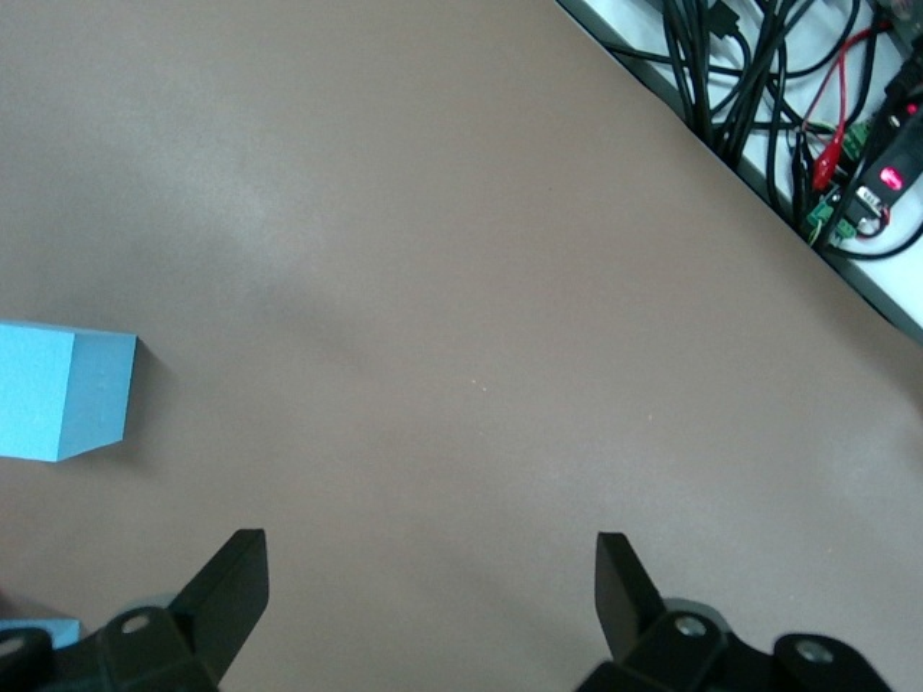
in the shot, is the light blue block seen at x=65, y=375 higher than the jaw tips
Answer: yes
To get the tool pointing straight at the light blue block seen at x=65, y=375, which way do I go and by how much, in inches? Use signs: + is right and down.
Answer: (-6.8, -1.7)
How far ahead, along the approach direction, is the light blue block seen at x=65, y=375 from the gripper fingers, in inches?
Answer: 3.6
